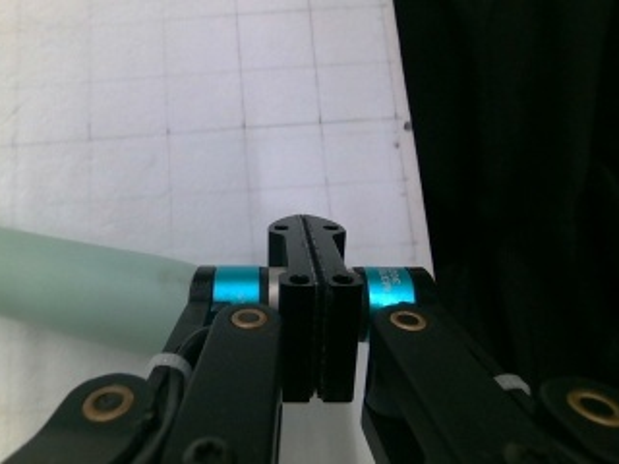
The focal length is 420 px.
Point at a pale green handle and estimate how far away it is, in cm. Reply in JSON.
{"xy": [103, 294], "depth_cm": 9.8}
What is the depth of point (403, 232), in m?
0.124
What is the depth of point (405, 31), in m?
0.271
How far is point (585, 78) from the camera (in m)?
0.233
